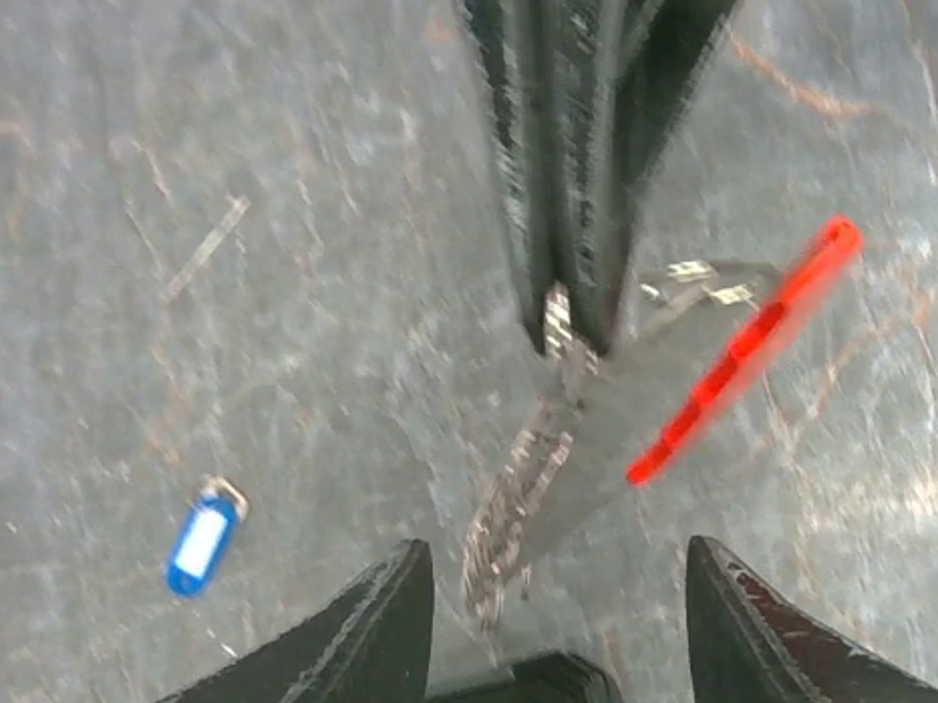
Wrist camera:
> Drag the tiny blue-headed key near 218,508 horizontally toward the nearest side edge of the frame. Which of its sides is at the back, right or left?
right
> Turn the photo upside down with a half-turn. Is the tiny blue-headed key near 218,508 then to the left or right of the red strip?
right
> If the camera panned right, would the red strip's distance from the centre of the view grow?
no
